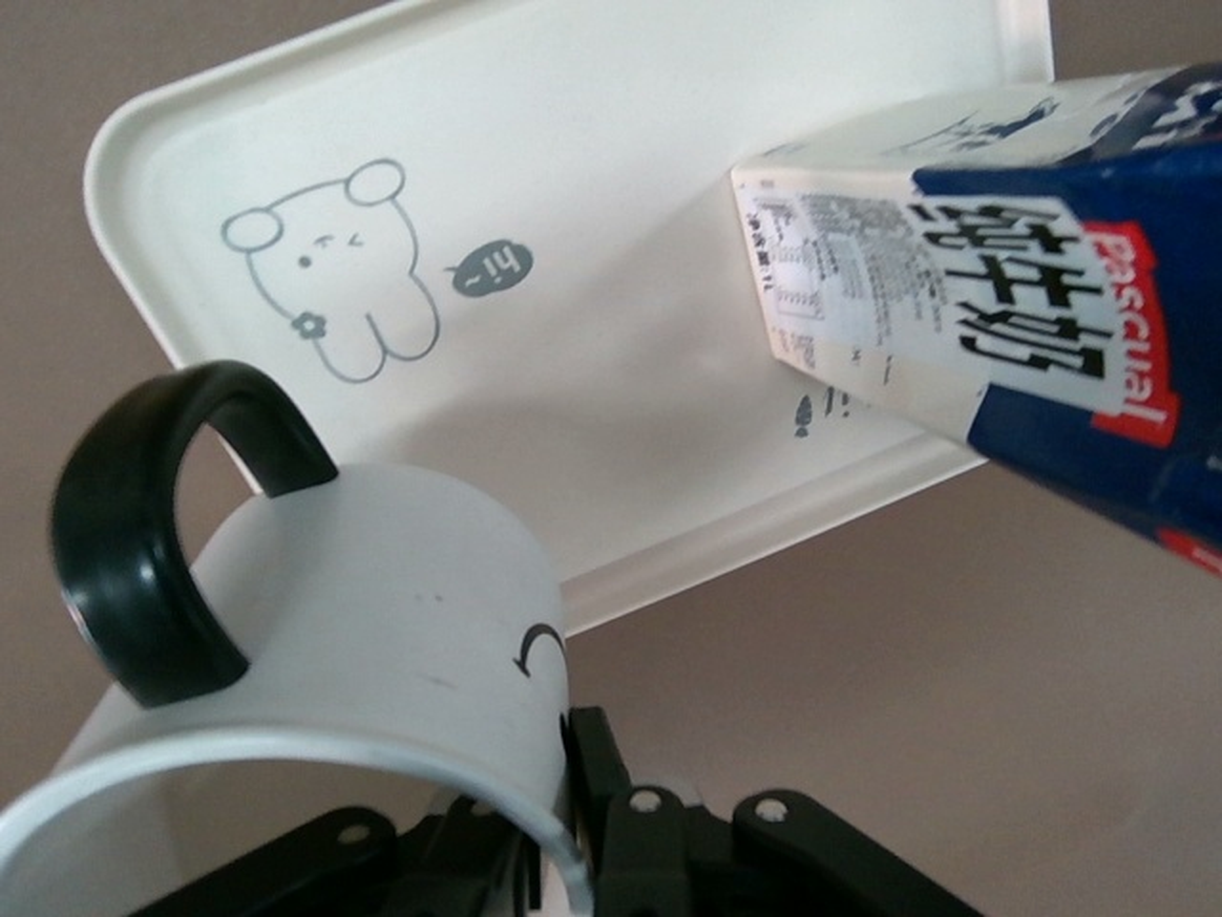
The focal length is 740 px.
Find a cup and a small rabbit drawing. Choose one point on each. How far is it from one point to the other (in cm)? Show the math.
Cup: pixel (344, 631), depth: about 12.2 cm
Small rabbit drawing: pixel (337, 268), depth: about 24.1 cm
Offset across the image: about 10.3 cm
Depth offset = 24.1 - 12.2 = 11.9 cm
Straight-line distance = sqrt(offset across the image^2 + depth offset^2) = sqrt(10.3^2 + 11.9^2) = 15.7 cm
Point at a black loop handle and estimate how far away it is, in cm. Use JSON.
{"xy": [163, 514], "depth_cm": 9.6}
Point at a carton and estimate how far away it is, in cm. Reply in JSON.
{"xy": [993, 325], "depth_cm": 16.8}
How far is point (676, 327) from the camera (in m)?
0.27
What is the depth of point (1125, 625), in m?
0.37
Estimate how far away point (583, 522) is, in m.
0.29
